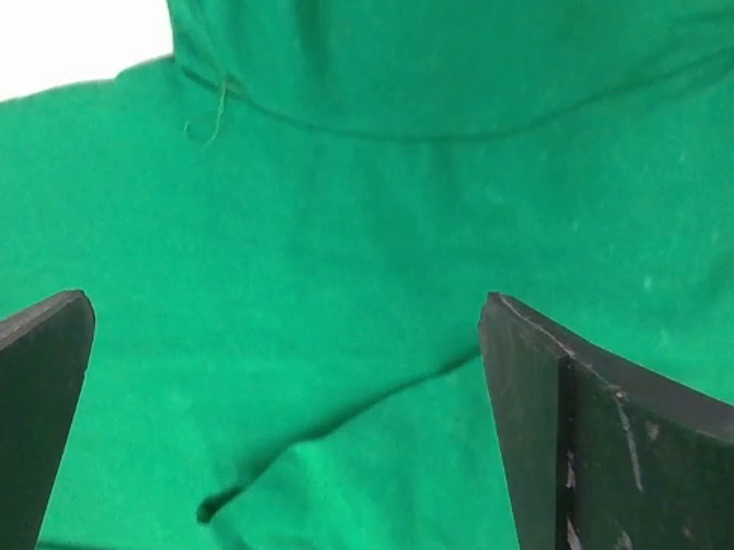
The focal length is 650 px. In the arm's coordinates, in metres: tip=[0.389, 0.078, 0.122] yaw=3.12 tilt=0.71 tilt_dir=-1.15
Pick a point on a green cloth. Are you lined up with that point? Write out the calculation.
Green cloth: at (481, 100)
Spot straight below the gripper: (387, 216)
Gap right in the image ≈ 0.032 m
Gap up in the image ≈ 0.043 m
Image right, in the arm's axes = (cos(yaw), sin(yaw)) = (cos(3.12), sin(3.12)) = (-1.000, 0.022)
Image up, in the arm's axes = (-sin(yaw), cos(yaw)) = (-0.022, -1.000)
Move = gap right · image right + gap up · image up = 0.032 · (-1.000, 0.022) + 0.043 · (-0.022, -1.000) = (-0.033, -0.042) m
Target = tip + move = (0.389, 0.078) + (-0.033, -0.042) = (0.356, 0.036) m
Distance to move = √((-0.033)² + (-0.042)²) = 0.053 m
Lined up (within 0.02 m)? 0.053 ≥ 0.02, so no
